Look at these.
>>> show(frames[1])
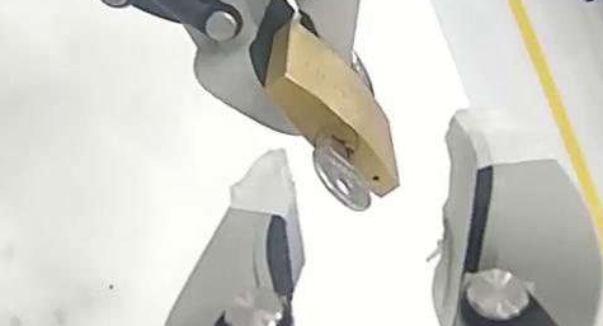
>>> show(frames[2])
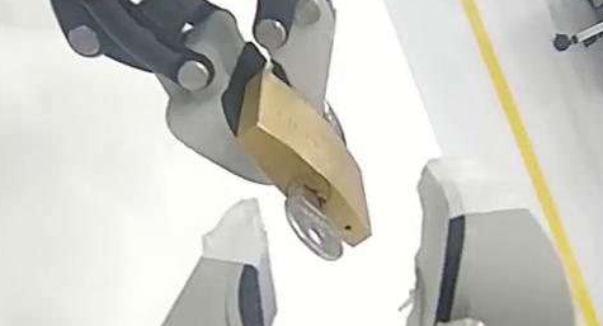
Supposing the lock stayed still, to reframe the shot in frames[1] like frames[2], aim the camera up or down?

Up.

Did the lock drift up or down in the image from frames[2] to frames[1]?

Up.

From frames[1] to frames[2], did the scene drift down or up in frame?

Down.

